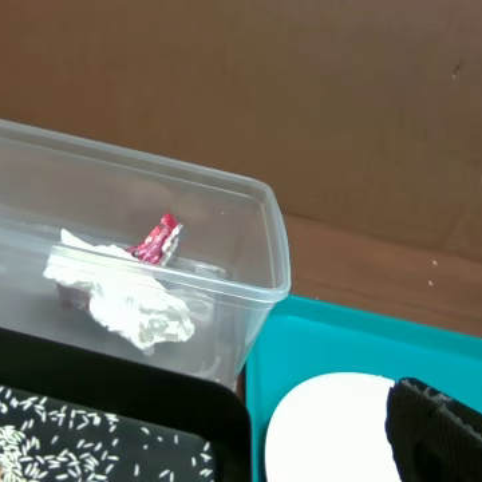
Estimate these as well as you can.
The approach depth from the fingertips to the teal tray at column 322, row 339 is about 243 millimetres.
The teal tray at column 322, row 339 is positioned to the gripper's right.
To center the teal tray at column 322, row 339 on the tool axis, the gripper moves 126 millimetres to the right and 179 millimetres down.
